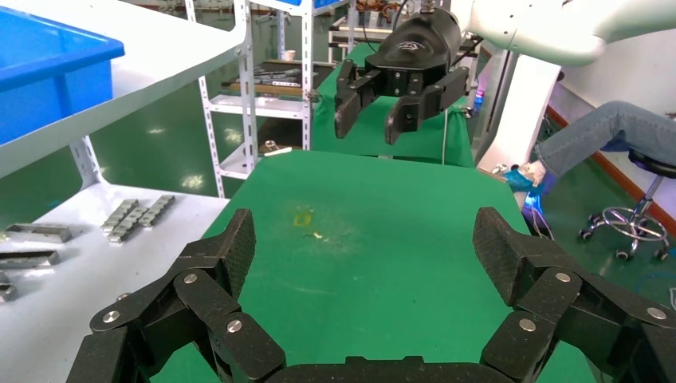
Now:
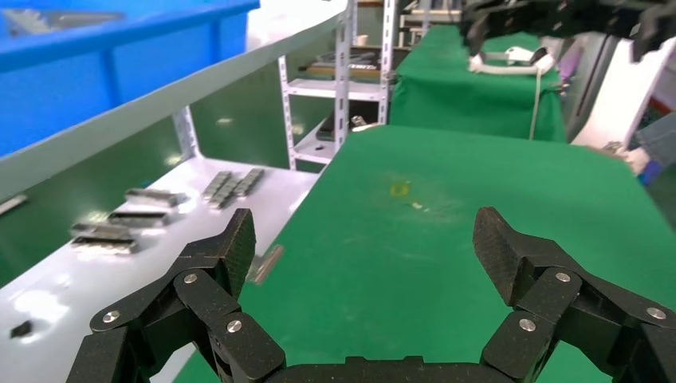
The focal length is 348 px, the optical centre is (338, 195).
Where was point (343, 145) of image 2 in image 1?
[253, 172]
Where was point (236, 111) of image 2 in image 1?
[162, 123]
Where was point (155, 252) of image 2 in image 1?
[38, 297]
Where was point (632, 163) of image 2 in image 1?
[533, 174]
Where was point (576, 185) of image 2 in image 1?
[466, 208]
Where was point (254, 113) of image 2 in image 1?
[182, 125]
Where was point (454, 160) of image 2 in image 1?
[360, 186]
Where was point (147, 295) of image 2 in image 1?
on the gripper
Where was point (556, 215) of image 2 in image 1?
[445, 240]
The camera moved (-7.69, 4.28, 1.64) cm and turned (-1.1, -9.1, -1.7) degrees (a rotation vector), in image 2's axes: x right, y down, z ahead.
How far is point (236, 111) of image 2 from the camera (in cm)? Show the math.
Match in image 1: (162, 123)
Lens distortion: small
Without the rotation = (162, 123) rotated by (1.1, 9.1, 1.7) degrees = (228, 117)
Disparity in x = 228 - 236 = -8 px, too small to triangulate
Depth ≈ 301.0 cm
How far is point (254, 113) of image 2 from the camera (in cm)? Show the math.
Match in image 1: (182, 125)
Lens distortion: small
Without the rotation = (182, 125) rotated by (1.1, 9.1, 1.7) degrees = (246, 118)
Disparity in x = 246 - 254 = -8 px, too small to triangulate
Depth ≈ 296.0 cm
